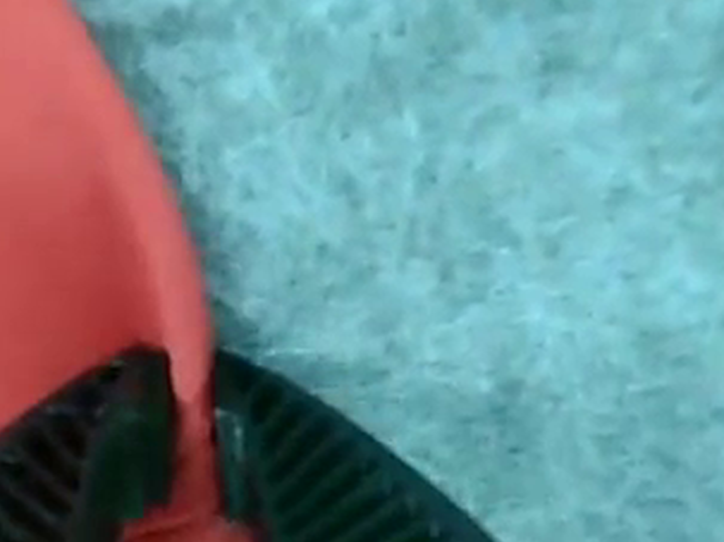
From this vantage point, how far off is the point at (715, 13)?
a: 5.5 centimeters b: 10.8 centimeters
b: 10.8 centimeters

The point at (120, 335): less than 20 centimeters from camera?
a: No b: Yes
b: Yes

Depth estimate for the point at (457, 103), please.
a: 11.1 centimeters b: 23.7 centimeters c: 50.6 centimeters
a: 11.1 centimeters

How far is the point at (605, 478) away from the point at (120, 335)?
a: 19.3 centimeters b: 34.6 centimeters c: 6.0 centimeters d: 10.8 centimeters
c: 6.0 centimeters

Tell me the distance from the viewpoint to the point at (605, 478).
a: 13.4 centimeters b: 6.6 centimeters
a: 13.4 centimeters

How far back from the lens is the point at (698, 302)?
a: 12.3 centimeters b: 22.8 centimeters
a: 12.3 centimeters

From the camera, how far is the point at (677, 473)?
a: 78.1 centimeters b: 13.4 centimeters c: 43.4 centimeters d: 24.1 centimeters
b: 13.4 centimeters

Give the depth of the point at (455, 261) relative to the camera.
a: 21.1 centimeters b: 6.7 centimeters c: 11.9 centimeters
c: 11.9 centimeters

